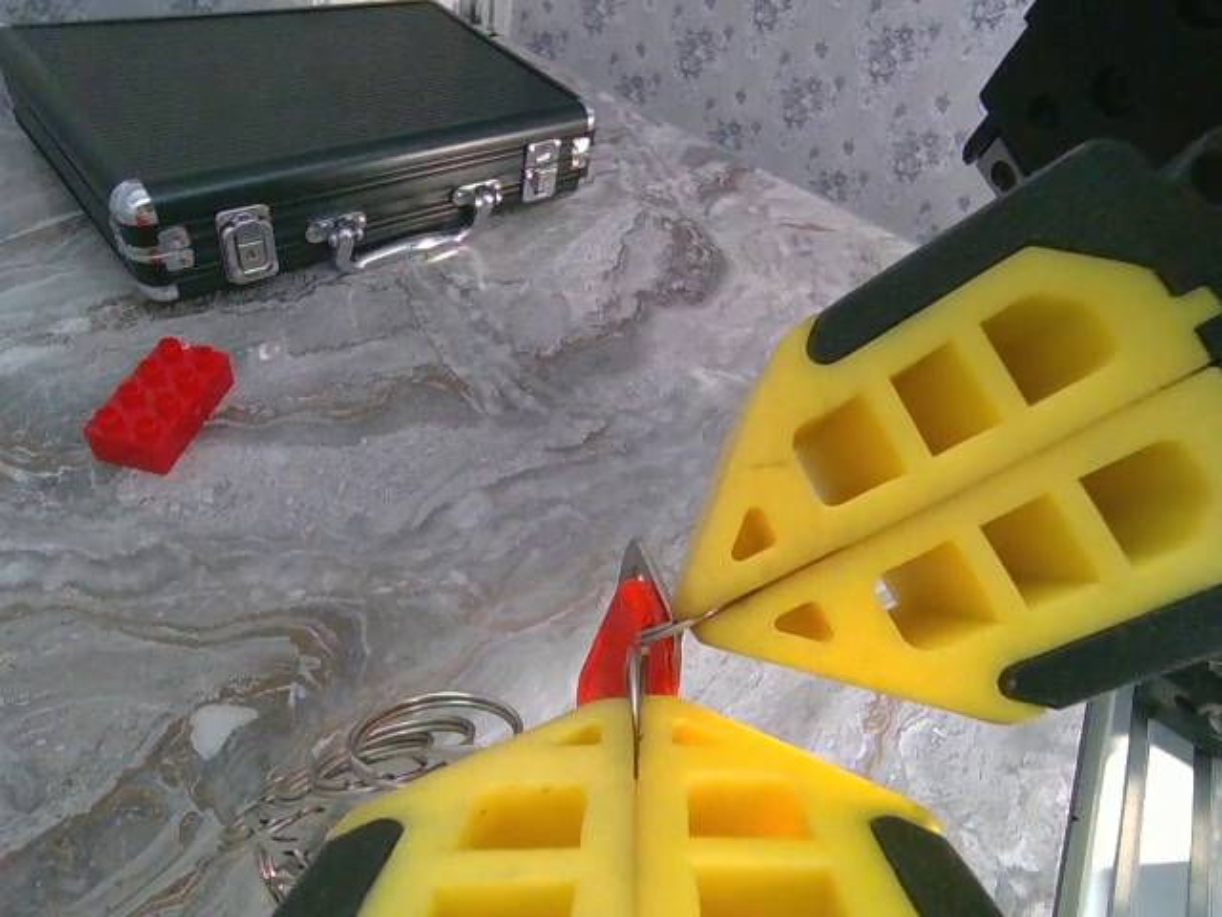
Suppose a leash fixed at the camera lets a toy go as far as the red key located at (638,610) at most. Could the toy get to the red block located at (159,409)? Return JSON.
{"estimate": "no"}
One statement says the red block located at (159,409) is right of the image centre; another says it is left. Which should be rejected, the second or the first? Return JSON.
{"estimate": "the first"}
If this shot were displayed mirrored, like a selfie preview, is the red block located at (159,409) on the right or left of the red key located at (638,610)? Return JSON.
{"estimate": "right"}
